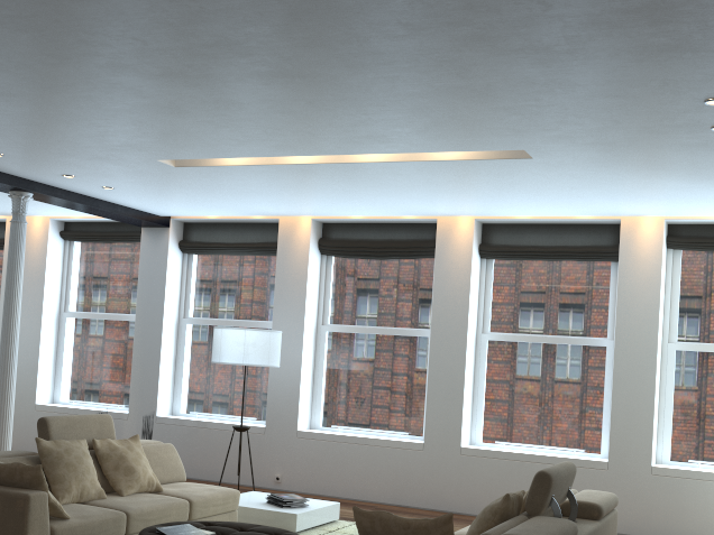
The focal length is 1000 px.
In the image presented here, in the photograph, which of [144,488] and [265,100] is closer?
[265,100]

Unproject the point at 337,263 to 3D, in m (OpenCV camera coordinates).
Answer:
(-0.22, -0.05, 11.19)

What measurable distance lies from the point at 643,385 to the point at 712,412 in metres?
0.71

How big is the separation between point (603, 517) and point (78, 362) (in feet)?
25.9

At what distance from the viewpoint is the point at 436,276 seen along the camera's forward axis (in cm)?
1034

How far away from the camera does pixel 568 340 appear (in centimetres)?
1008

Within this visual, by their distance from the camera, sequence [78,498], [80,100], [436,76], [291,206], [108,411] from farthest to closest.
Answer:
1. [108,411]
2. [291,206]
3. [78,498]
4. [80,100]
5. [436,76]

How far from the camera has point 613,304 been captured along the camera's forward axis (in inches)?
393

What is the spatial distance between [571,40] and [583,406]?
19.7ft

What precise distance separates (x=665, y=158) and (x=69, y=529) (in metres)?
4.62

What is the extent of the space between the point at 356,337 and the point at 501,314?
163 cm

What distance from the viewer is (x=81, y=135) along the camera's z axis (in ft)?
23.8

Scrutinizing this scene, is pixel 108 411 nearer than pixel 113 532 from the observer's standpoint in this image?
No

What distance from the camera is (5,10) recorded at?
181 inches

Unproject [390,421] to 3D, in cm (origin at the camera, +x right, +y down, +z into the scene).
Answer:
(36, 166, 1072)

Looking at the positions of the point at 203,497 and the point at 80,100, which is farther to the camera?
the point at 203,497

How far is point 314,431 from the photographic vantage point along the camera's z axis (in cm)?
1080

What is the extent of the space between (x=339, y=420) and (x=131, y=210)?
3.26 m

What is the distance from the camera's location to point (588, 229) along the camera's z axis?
1009cm

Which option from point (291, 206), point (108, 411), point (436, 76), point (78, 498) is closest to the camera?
point (436, 76)

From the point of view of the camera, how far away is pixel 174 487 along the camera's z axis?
773 cm

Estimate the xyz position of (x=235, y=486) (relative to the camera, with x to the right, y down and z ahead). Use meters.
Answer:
(-1.35, 2.42, 10.88)

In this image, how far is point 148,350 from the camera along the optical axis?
1159 centimetres
